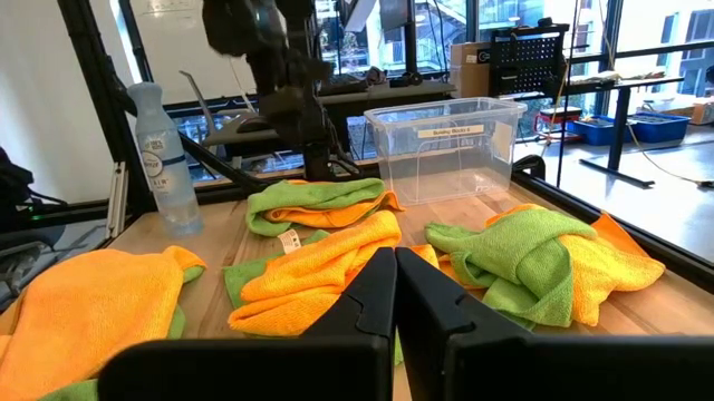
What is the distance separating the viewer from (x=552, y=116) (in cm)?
354.8

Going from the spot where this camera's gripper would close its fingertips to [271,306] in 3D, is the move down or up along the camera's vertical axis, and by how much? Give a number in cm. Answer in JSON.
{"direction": "down", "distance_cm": 7.7}

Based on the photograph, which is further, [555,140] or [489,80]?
[555,140]

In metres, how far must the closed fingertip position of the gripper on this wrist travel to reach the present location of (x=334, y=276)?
0.241

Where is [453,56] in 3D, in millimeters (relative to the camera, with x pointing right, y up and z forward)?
(631, 1028, 2554)

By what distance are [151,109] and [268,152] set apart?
1.977ft

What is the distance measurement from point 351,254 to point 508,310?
15.5 centimetres

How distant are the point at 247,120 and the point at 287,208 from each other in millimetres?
775

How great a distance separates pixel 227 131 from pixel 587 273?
3.668 feet

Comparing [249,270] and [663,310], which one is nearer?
[663,310]

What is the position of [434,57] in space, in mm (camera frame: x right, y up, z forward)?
(691, 1418, 3552)

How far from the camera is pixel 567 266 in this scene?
33.0 cm

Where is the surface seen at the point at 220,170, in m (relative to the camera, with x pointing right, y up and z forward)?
(-0.288, 0.061, 0.724)

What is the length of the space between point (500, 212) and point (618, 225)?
6.32 inches

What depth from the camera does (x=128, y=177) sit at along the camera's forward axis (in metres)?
0.691

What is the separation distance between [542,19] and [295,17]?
225.0cm

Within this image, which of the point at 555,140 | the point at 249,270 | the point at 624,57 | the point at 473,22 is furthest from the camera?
the point at 624,57

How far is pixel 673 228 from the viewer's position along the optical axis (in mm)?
2155

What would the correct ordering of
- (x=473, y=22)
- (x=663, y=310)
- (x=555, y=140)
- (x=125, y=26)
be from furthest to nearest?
(x=555, y=140), (x=473, y=22), (x=125, y=26), (x=663, y=310)

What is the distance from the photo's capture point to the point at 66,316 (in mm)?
334

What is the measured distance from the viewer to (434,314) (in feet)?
0.220

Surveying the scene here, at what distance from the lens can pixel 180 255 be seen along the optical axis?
462 millimetres

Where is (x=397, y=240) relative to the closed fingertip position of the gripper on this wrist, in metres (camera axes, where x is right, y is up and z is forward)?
(0.028, -0.025, 0.306)

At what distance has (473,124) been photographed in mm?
581

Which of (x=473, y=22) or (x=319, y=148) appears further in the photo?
(x=473, y=22)

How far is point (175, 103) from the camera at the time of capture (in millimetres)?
3150

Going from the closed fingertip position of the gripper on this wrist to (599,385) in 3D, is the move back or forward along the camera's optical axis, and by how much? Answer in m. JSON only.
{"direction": "back", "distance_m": 0.073}
